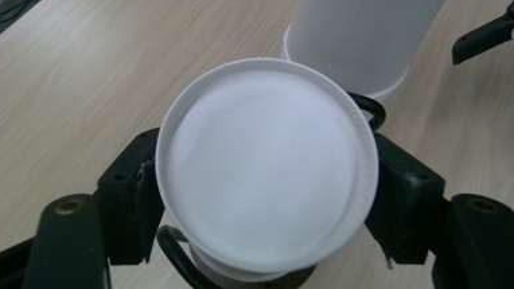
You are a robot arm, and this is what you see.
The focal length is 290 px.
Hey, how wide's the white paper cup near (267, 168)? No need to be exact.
Approx. 5 centimeters.

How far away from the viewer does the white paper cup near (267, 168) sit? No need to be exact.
Approx. 7 centimeters.

